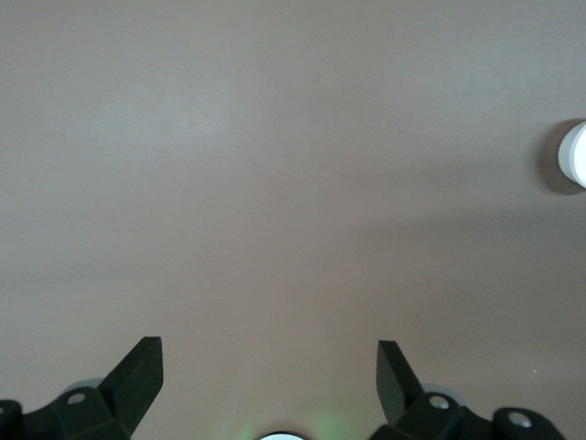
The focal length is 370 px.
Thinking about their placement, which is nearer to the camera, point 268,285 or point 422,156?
point 422,156

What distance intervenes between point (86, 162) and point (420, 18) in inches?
22.76

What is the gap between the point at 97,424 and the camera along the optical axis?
89 millimetres

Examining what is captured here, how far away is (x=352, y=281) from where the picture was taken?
63.2cm

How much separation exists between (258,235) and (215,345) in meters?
0.23

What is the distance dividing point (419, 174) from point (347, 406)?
44.8 centimetres

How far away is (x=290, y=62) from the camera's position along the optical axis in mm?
565

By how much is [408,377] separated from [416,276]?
0.54 metres

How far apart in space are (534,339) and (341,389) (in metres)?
0.36

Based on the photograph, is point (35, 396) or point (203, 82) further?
point (35, 396)

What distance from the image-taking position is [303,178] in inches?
23.60

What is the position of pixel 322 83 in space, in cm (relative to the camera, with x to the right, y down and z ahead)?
(4.6, -21.2, 56.9)

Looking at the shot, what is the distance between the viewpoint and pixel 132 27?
56.2 cm

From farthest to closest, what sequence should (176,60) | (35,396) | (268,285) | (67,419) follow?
(35,396) → (268,285) → (176,60) → (67,419)

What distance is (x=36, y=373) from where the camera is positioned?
0.69 meters

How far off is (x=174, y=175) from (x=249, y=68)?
0.21m

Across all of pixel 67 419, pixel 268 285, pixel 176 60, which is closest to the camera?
pixel 67 419

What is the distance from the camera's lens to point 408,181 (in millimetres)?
595

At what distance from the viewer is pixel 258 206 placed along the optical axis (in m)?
0.61

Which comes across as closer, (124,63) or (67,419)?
(67,419)

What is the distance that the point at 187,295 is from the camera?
0.65 m

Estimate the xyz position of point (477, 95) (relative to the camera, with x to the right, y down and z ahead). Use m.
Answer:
(0.286, -0.193, 0.564)

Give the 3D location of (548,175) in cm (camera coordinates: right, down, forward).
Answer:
(41.2, -7.1, 58.4)
